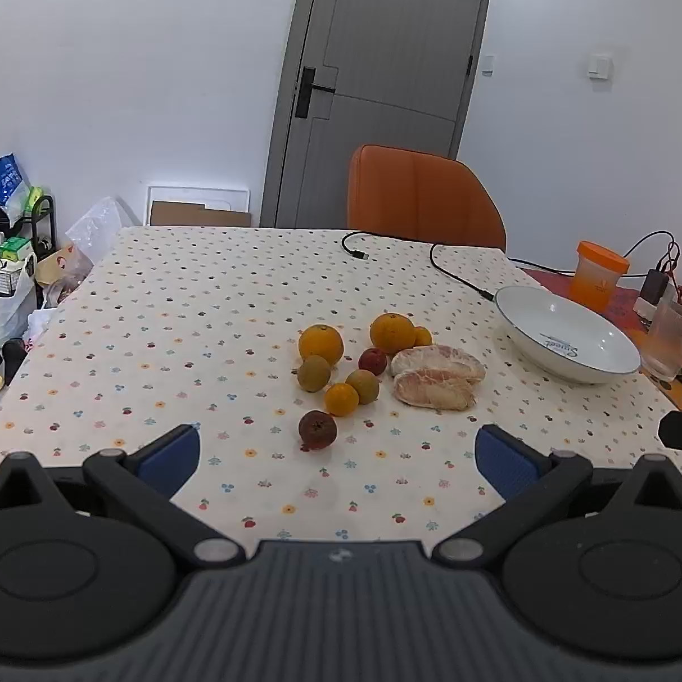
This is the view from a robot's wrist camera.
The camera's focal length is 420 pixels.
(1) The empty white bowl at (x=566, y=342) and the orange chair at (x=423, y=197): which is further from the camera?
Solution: orange chair
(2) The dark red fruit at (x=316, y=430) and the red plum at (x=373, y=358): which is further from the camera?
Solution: red plum
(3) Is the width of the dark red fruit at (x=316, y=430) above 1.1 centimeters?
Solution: yes
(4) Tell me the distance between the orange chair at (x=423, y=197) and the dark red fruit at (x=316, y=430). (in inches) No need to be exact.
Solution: 31
